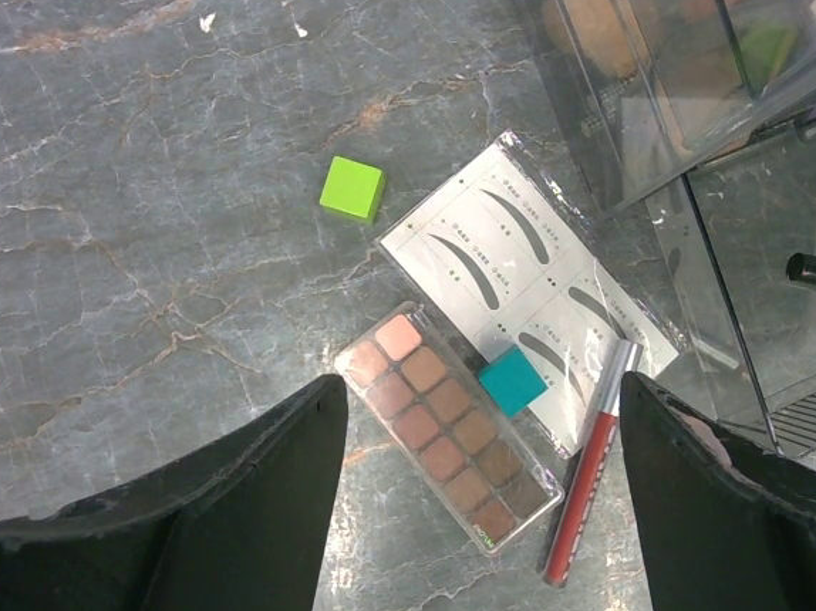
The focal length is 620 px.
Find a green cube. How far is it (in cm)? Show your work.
Pixel: (356, 181)
Edge pixels: (325, 180), (378, 198)
Span in the image = √((378 - 325)² + (198 - 180)²) = 56 px
Actual span ≈ 2.7 cm
Depth = focal length · actual span / span in the image = 620 · 2.7 / 56 = 29.9 cm
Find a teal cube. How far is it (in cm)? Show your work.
Pixel: (511, 380)
Edge pixels: (495, 359), (528, 403)
Span in the image = √((528 - 495)² + (403 - 359)²) = 55 px
Actual span ≈ 2.7 cm
Depth = focal length · actual span / span in the image = 620 · 2.7 / 55 = 30.4 cm
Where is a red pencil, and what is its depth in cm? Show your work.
Pixel: (627, 351)
Edge pixels: (551, 584), (628, 341)
Span in the image = √((628 - 551)² + (584 - 341)²) = 255 px
Actual span ≈ 13.2 cm
Depth = focal length · actual span / span in the image = 620 · 13.2 / 255 = 32.1 cm
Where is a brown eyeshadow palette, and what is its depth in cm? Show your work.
Pixel: (401, 367)
Edge pixels: (371, 330), (528, 527)
Span in the image = √((528 - 371)² + (527 - 330)²) = 252 px
Actual span ≈ 13.0 cm
Depth = focal length · actual span / span in the image = 620 · 13.0 / 252 = 32.0 cm
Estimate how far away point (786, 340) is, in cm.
34.1
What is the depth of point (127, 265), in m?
0.306
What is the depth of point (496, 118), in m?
0.328
